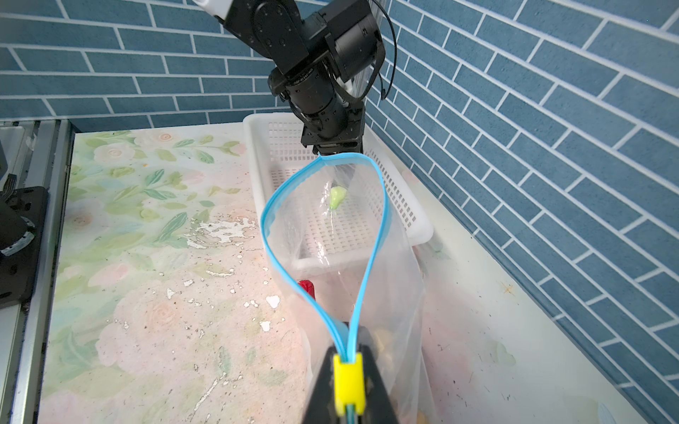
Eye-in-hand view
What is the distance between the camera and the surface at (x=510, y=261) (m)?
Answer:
0.524 m
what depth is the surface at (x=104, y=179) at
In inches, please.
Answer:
16.9 in
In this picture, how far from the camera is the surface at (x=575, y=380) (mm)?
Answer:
392 mm
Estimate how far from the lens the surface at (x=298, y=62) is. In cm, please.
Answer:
25.0 cm
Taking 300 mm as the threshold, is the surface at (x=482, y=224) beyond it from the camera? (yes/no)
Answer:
Yes
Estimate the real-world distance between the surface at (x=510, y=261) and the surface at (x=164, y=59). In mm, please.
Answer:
852 mm
